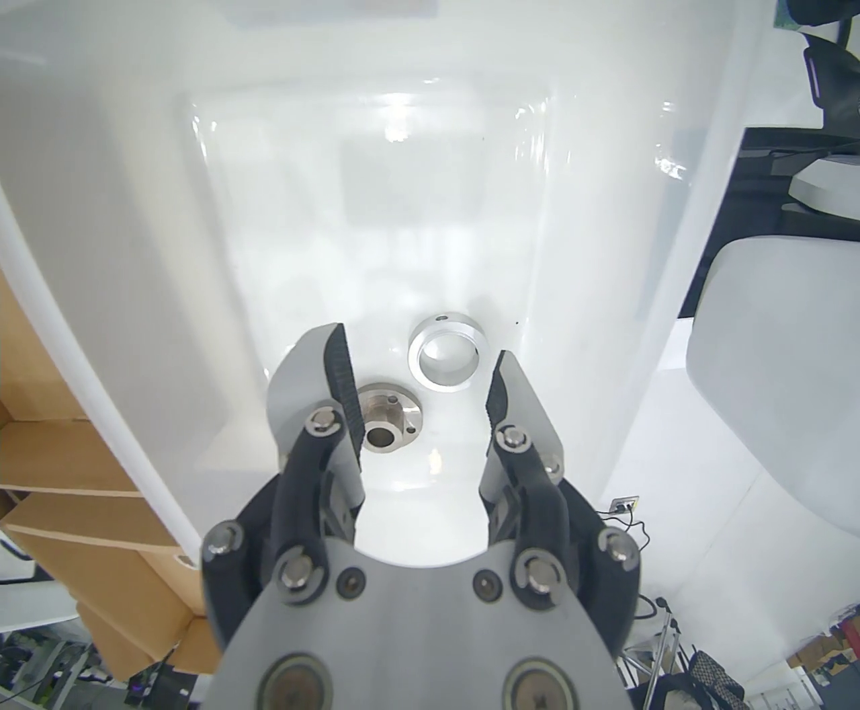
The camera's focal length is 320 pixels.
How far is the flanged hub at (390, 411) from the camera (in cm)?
21.5
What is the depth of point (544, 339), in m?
0.201
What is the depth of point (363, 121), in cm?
14.5
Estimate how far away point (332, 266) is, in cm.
18.0
